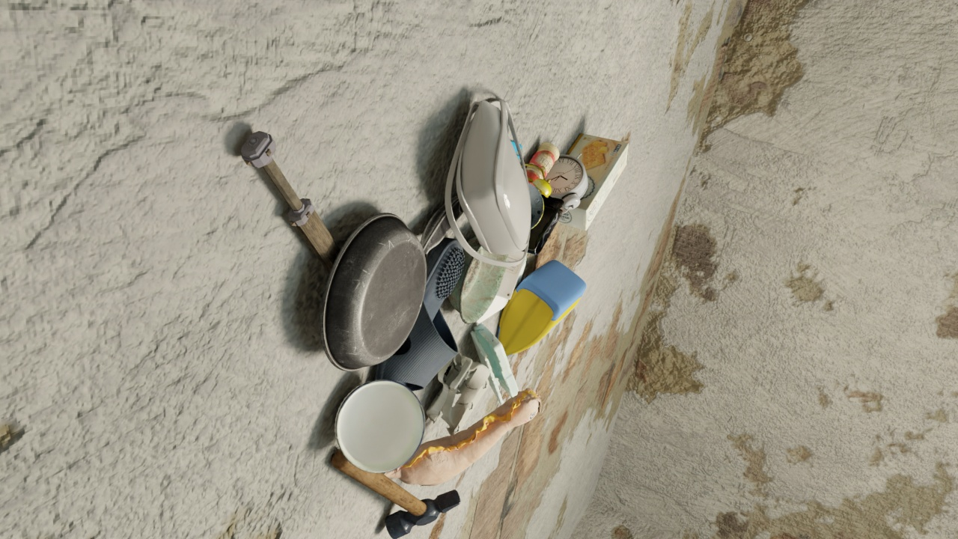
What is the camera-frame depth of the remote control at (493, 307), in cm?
124.4
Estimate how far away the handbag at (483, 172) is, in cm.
96.7
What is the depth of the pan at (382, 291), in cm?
85.5
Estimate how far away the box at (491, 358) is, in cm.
127.1
